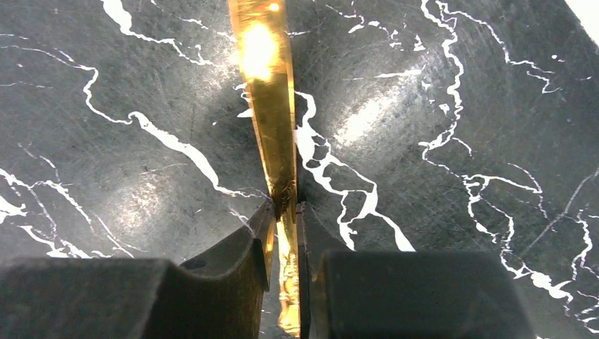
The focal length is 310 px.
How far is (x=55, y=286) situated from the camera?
0.03 meters

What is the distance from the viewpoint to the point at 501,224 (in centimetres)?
15.7

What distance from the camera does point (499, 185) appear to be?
0.15 meters

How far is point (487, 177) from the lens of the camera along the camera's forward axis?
146 millimetres

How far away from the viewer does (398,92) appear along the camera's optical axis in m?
0.13

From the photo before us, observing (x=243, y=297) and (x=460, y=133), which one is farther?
(x=460, y=133)

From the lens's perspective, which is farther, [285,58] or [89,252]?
[89,252]

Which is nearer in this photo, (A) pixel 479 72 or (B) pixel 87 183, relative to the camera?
(A) pixel 479 72

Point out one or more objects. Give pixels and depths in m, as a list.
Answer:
- yellow-gold utensil (272, 113): 0.128 m

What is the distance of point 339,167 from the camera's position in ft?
0.47

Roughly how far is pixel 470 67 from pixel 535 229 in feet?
0.32

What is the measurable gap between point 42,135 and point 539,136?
0.733 ft

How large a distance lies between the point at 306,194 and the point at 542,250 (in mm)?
133

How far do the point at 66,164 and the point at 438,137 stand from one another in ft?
0.56

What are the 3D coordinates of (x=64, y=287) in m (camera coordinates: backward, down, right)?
(-0.031, 0.012, -0.024)

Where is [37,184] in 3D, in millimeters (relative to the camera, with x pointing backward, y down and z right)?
(-146, 6, -126)

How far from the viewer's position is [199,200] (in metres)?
0.15

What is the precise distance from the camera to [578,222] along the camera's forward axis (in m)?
0.16
